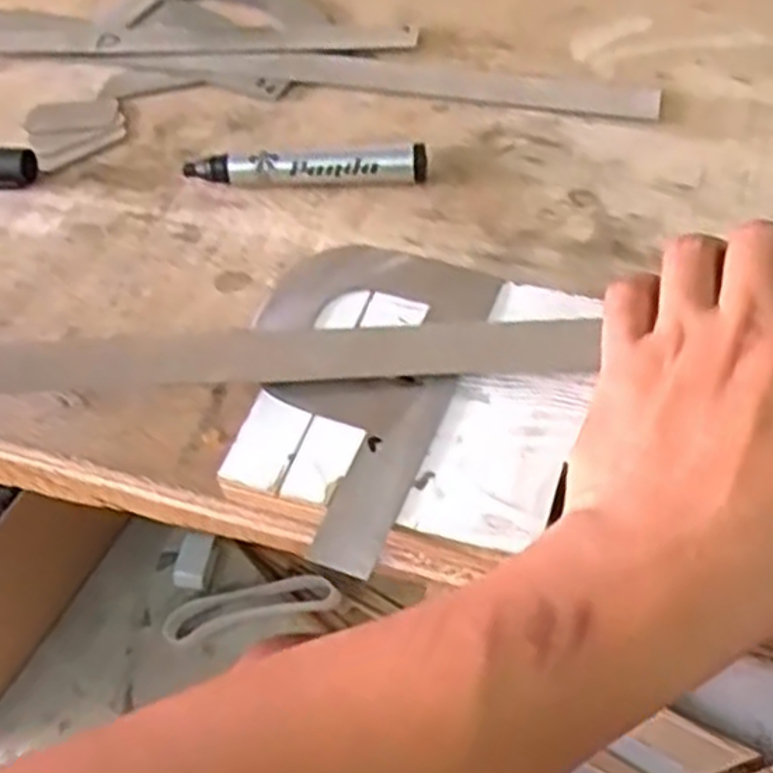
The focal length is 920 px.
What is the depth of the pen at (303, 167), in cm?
44.5
